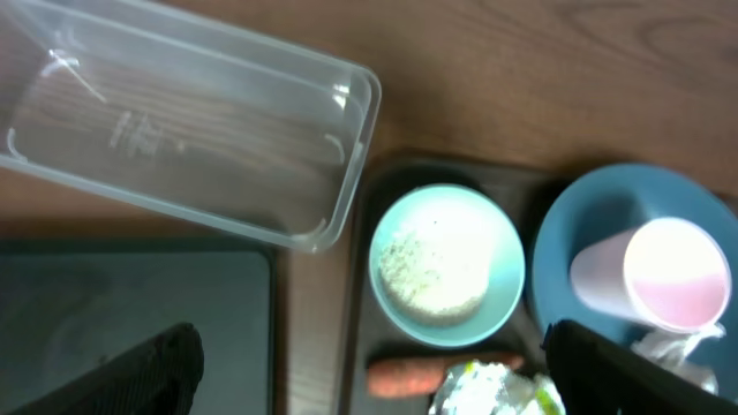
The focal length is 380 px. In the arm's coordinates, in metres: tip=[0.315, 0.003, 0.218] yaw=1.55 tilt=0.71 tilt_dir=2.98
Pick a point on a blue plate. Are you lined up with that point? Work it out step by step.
Blue plate: pixel (624, 195)
Spot straight below the gripper: (338, 313)
Offset right in the picture ≈ 0.263 m
Offset up in the picture ≈ 0.107 m
Picture right, in the arm's axes = (cos(yaw), sin(yaw)) = (cos(1.55), sin(1.55)) = (0.021, 1.000)
Picture up, in the arm's axes = (-sin(yaw), cos(yaw)) = (-1.000, 0.021)
Move = offset right · picture right + offset up · picture up = 0.263 · (0.021, 1.000) + 0.107 · (-1.000, 0.021) = (-0.101, 0.265) m
Goal = tip + move = (0.315, 0.003) + (-0.101, 0.265) = (0.214, 0.268) m
Length of the move = √((-0.101)² + 0.265²) = 0.284 m
Lined up (within 0.02 m)? 0.284 ≥ 0.02, so no
